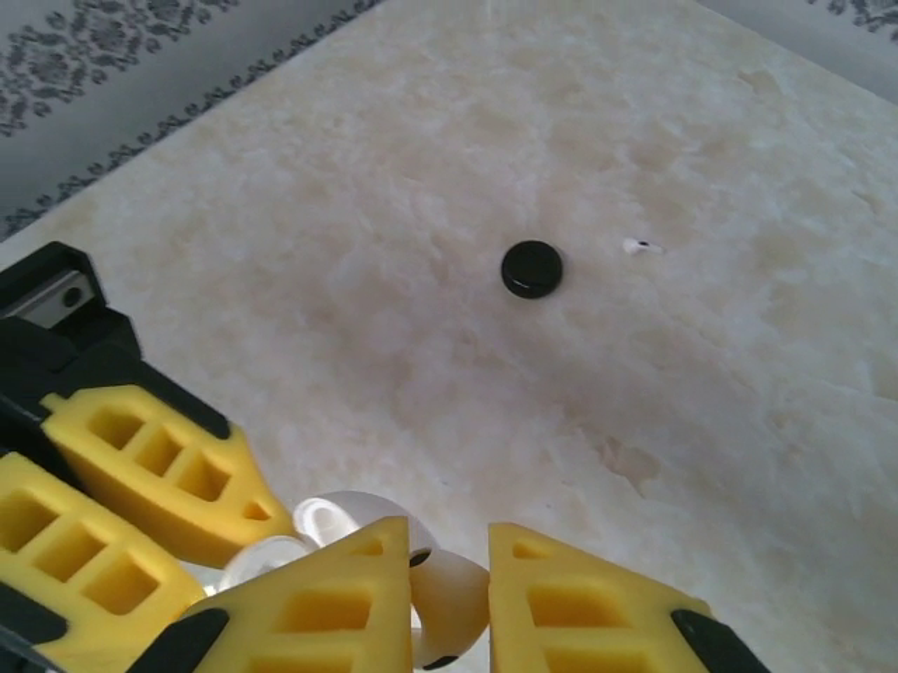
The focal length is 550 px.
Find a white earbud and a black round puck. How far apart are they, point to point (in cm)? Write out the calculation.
White earbud: pixel (452, 596), depth ≈ 9.1 cm
Black round puck: pixel (532, 268), depth ≈ 42.8 cm
Difference across the image ≈ 11.8 cm
Depth difference = 42.8 − 9.1 = 33.7 cm
Straight-line distance = √(difference across the image² + depth difference²) = √(11.8² + 33.7²) = 35.7 cm
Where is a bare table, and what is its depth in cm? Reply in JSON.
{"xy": [632, 168], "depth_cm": 48.5}
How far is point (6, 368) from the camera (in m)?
0.122
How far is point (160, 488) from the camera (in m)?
0.124
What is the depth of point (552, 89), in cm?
53.4
